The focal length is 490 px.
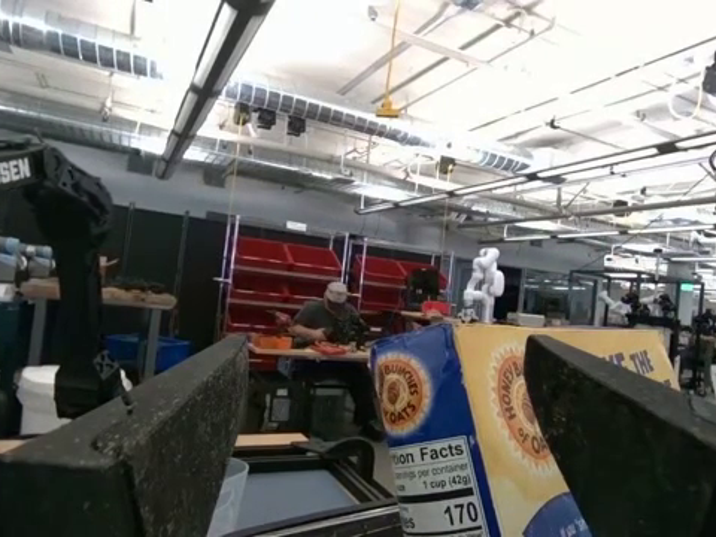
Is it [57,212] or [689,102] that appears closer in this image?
[57,212]

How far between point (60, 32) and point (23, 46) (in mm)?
376

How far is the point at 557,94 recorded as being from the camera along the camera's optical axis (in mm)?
3780

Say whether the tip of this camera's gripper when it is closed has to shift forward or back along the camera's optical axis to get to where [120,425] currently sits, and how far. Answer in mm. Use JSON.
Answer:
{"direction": "back", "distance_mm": 46}

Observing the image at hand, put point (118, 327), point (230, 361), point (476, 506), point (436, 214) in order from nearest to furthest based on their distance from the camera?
1. point (230, 361)
2. point (476, 506)
3. point (118, 327)
4. point (436, 214)

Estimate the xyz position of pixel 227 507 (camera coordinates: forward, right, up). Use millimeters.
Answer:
(520, -144, -263)

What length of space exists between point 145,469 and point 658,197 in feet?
18.272

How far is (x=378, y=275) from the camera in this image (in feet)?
15.829

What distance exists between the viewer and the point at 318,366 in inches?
130.41

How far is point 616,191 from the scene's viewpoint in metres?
4.872

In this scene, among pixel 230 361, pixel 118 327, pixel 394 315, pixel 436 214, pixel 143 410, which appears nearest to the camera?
pixel 143 410

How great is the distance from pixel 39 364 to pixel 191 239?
1.683 m

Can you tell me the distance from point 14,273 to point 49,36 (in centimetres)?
191.0

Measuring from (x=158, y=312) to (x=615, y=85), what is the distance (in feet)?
11.609

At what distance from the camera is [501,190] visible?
5094 millimetres

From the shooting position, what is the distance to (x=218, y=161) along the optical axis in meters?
4.681

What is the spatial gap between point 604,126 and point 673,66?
832 mm

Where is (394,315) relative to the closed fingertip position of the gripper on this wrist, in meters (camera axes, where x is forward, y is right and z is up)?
(4.458, 0.333, -0.424)

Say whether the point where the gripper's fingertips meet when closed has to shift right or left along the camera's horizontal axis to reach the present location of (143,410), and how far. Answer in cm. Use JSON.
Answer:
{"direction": "left", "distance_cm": 3.7}

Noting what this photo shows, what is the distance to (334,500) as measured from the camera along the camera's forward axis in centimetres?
67.1

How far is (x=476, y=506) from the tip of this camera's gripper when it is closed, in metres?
0.076

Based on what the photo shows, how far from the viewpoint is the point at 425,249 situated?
5080 mm

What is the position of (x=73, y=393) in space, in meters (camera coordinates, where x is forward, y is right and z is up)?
(0.622, -0.380, -0.166)

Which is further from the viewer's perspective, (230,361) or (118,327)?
(118,327)

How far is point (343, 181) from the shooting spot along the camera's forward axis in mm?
4962

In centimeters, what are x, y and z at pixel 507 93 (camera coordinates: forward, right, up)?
(383.0, 117.4, 137.8)

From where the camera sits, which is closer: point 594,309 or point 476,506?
point 476,506
